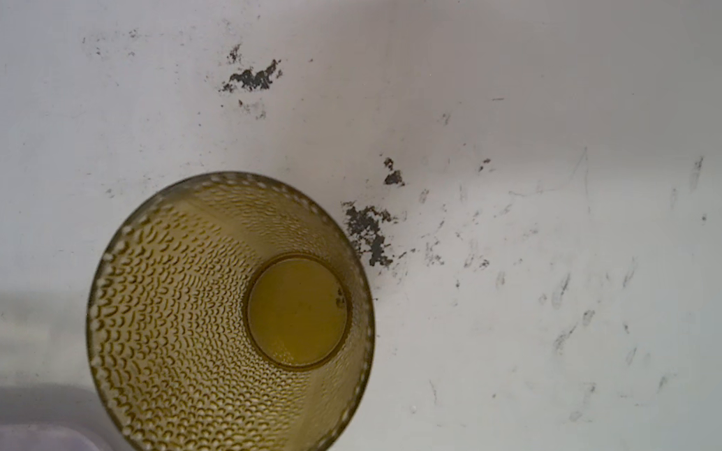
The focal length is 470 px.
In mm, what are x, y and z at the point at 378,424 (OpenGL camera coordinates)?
(8, -85, -205)

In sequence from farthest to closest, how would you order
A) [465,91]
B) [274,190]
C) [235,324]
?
[465,91], [235,324], [274,190]

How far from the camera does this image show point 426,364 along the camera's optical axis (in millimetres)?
207

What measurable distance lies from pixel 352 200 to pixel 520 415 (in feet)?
0.381

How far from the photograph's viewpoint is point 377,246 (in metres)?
0.215

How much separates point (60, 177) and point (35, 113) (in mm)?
33

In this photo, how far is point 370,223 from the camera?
0.710ft

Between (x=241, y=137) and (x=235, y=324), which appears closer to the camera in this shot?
(x=235, y=324)

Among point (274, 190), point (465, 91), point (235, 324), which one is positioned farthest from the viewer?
point (465, 91)

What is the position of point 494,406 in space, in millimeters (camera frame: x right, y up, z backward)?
(58, -75, -203)

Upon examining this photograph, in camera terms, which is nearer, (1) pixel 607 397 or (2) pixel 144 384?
(2) pixel 144 384

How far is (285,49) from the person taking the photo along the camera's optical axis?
22.9 cm

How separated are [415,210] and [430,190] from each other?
11mm

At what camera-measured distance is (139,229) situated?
125 mm

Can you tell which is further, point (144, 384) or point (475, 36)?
point (475, 36)

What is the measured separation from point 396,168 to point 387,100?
0.098 feet

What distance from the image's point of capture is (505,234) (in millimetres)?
212

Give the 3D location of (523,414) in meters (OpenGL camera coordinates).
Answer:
(0.071, -0.078, -0.202)

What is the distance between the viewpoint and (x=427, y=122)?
22.1 cm

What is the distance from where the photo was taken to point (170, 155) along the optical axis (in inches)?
8.89

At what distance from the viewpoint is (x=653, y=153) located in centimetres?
21.3

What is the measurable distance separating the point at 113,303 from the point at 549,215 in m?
0.175

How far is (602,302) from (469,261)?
0.059m
